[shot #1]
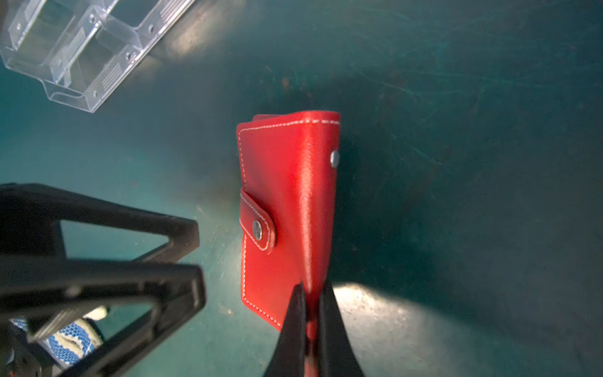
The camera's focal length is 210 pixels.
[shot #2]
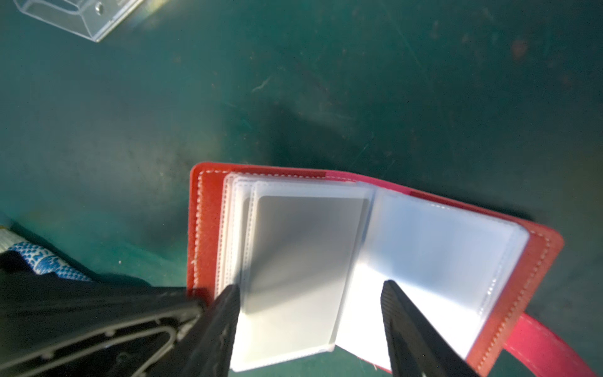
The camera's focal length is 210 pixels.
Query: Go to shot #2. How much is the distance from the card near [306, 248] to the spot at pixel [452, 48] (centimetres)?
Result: about 10.1 centimetres
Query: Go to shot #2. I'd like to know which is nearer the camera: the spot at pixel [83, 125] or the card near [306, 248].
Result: the card near [306, 248]
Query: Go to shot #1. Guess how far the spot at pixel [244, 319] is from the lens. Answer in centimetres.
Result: about 15.6 centimetres
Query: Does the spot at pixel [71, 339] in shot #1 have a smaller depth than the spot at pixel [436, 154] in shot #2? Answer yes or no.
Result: no
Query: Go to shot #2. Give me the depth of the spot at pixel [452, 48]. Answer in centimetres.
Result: about 8.9 centimetres
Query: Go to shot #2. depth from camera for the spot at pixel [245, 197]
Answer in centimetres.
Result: about 8.3 centimetres
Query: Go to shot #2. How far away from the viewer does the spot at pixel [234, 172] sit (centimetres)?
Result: about 8.7 centimetres
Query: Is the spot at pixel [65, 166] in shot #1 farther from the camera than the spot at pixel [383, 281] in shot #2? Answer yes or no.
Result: yes
